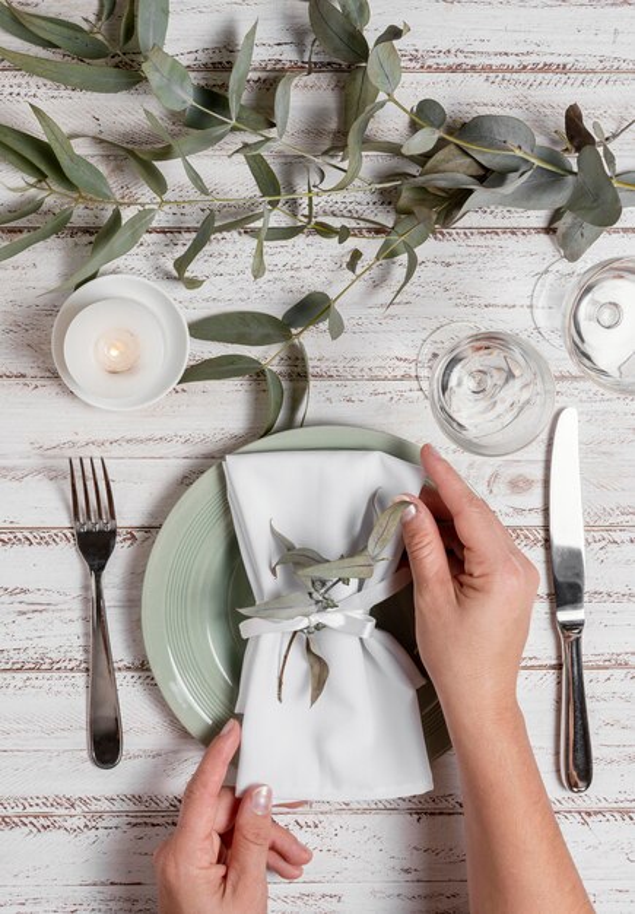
How far is the small eucalyptus sprig on napkin seen at column 321, row 589 from me, looking through this camera? About 84.5 centimetres
Q: distance between the silver fork seen at column 101, row 656 and the clear drinking glass seen at column 485, row 389? About 28.4 centimetres
camera to the silver knife seen at column 570, row 597 distance pls About 88.9 centimetres
From where this photo was taken, how far away is the sage green ceramic plate seen at column 221, row 584? About 88.4 centimetres
Depth of the point at column 571, row 354 from the viewer? About 88.3 centimetres
